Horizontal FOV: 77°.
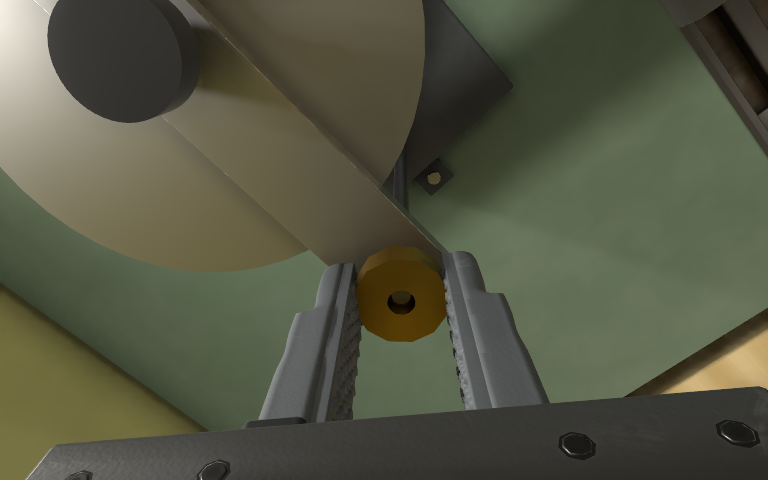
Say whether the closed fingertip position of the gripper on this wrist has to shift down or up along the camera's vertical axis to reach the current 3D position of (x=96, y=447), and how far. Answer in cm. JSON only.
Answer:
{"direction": "down", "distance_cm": 1.8}

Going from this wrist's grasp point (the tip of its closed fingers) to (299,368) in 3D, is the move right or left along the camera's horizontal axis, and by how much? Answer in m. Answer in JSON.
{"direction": "left", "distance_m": 0.025}

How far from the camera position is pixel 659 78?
34.3 centimetres

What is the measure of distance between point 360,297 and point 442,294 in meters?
0.025

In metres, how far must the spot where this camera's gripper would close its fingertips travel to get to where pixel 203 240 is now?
0.072

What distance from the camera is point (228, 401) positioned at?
1.549 feet

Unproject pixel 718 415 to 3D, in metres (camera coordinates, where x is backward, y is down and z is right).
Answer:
(-0.067, 0.024, 0.046)

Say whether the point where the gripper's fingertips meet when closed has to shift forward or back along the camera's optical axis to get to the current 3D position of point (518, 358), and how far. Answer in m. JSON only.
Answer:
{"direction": "back", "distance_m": 0.060}

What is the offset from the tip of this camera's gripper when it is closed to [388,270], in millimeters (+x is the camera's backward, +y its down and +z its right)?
(16, -6, -4)

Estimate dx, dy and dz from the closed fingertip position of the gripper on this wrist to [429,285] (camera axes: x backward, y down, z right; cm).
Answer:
(1.5, -0.1, 0.8)

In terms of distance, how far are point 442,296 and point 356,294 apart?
0.087ft

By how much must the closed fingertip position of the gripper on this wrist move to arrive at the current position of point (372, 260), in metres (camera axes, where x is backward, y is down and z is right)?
(0.011, -0.008, -0.009)

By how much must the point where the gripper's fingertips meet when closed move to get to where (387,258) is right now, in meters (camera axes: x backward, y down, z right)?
(0.016, -0.009, -0.005)

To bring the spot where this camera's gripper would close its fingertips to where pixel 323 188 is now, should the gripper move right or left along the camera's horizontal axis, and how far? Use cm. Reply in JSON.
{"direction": "left", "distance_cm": 2.5}

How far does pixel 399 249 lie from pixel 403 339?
0.029 m

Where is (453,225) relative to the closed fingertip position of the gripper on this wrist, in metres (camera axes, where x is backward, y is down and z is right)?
(-0.229, -0.026, 0.050)

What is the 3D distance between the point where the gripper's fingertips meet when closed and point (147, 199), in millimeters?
92

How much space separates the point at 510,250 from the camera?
40.0 cm

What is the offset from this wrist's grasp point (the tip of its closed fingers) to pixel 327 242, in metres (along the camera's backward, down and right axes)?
(-0.001, -0.014, -0.025)

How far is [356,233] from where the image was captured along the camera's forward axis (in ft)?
0.532
